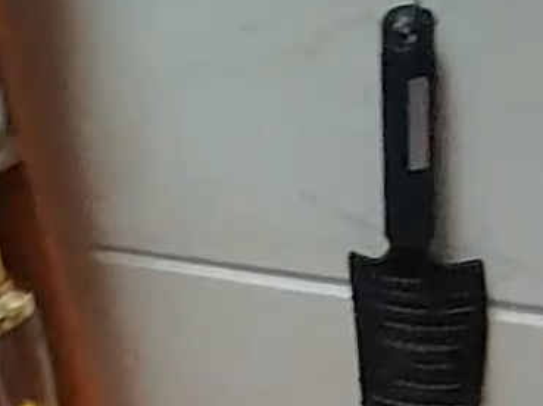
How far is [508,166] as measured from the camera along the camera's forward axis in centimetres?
43.9

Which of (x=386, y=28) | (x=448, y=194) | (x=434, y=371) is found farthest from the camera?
(x=434, y=371)

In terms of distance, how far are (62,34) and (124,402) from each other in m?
0.288

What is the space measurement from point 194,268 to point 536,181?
0.222 m

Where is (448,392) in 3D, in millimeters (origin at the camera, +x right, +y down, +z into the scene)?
(99, 106, 506)

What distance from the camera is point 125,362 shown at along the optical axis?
2.175 feet

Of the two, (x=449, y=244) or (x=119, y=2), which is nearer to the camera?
(x=449, y=244)

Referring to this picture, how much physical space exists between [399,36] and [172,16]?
18.4cm

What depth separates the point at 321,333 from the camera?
567mm

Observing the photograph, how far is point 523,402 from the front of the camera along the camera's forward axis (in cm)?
52.1

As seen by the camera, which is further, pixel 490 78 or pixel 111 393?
pixel 111 393

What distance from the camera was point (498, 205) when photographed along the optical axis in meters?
0.445

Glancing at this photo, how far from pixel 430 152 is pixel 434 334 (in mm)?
115

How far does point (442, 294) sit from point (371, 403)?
0.083 meters

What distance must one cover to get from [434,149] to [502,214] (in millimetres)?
53

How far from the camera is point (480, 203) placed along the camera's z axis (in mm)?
443

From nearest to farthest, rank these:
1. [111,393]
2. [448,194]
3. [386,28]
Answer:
[386,28]
[448,194]
[111,393]

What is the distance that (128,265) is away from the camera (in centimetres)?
58.6

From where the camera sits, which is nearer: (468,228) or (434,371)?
(468,228)

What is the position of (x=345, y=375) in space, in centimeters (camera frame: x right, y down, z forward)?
(4.8, 11.2, 57.9)

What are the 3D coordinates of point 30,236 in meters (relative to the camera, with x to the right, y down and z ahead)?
(-0.152, 0.021, 0.556)

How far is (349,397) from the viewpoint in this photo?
589 millimetres

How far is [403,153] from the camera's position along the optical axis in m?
0.419
